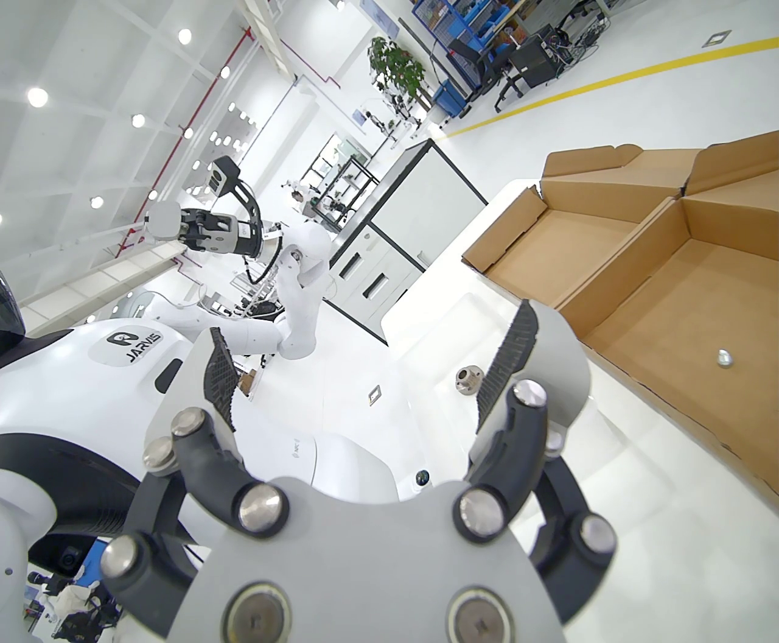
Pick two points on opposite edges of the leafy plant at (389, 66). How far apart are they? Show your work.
True size ≈ 74.1 cm
Opposite edges: (369, 59), (423, 78)
Size in the image = sqrt((423 - 369)^2 + (78 - 59)^2) = 57 px
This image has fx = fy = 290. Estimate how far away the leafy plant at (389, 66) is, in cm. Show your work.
Distance from the camera = focal length * true size / size in the image = 290 * 74.1 / 57 = 377.0 cm
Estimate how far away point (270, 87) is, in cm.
523.9
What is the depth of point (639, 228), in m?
0.35
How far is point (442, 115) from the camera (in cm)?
433.2
